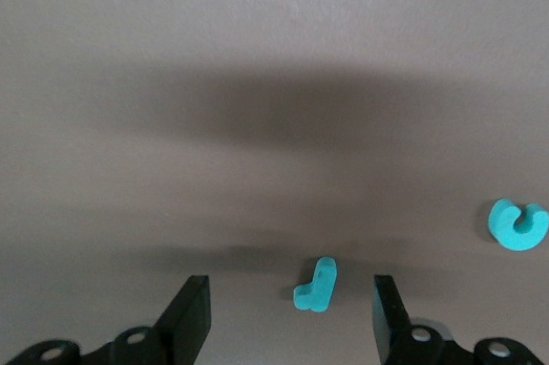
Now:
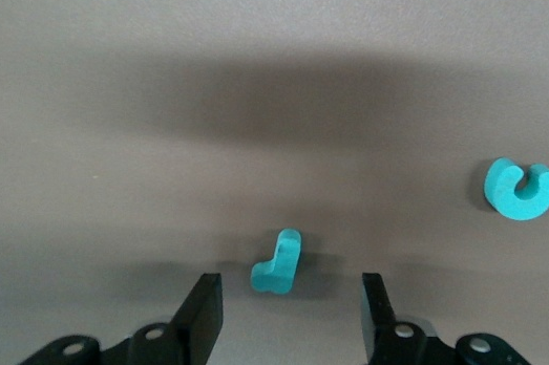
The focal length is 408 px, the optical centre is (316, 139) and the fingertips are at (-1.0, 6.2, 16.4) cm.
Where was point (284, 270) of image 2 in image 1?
[322, 292]
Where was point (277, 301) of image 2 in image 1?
[314, 317]
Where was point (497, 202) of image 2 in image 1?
[498, 235]
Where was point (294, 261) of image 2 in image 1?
[331, 284]
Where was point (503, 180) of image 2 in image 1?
[504, 218]
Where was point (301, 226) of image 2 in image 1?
[336, 254]
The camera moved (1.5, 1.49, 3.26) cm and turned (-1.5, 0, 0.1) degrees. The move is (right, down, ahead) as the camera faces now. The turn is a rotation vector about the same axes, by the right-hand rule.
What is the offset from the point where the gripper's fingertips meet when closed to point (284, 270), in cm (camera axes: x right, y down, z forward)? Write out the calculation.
Same point in image 1: (322, 292)
Lens distortion: small
Corrected for the turn = (322, 292) rotated by (1.5, 0, -0.1) degrees = (322, 280)
Disparity in x = 322 − 284 = 38 px
Pixels from centre = 322 − 316 = 6 px
Depth = (focal length × move right − pixels from centre × move ahead) ÷ disparity = (408 × 1.5 − 6 × 3.26) ÷ 38 = (612 − 19.56) ÷ 38 = 592.44 ÷ 38 = 15.6 cm
Right of the camera = (x − centre x) × depth ÷ focal length = (284 − 316) × 15.6 ÷ 408 = -1.2 cm
Down from the camera = (y − centre y) × depth ÷ focal length = (270 − 139) × 15.6 ÷ 408 = 5.0 cm
From the fingertips = (right, down, depth) − fingertips = (-1.2, 5.0, 15.6) − (-1.0, 6.2, 16.4) = (-0.2, -1.2, -0.8) cm
Would the fingertips close on that exact spot? maybe
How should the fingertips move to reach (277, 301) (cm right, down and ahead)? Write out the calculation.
Same point in image 1: (314, 317)
Lens distortion: small
Corrected for the turn = (314, 317) rotated by (1.5, 0, -0.1) degrees = (314, 304)
Disparity in x = 314 − 277 = 37 px
Pixels from centre = 314 − 316 = -2 px
Depth = (focal length × move right − pixels from centre × move ahead) ÷ disparity = (408 × 1.5 − (-2) × 3.26) ÷ 37 = (612 − (-6.52)) ÷ 37 = 618.52 ÷ 37 = 16.7 cm
Right of the camera = (x − centre x) × depth ÷ focal length = (277 − 316) × 16.7 ÷ 408 = -1.6 cm
Down from the camera = (y − centre y) × depth ÷ focal length = (301 − 139) × 16.7 ÷ 408 = 6.6 cm
From the fingertips = (right, down, depth) − fingertips = (-1.6, 6.6, 16.7) − (-1.0, 6.2, 16.4) = (-0.6, 0.4, 0.3) cm
Would the fingertips close on that exact spot? yes
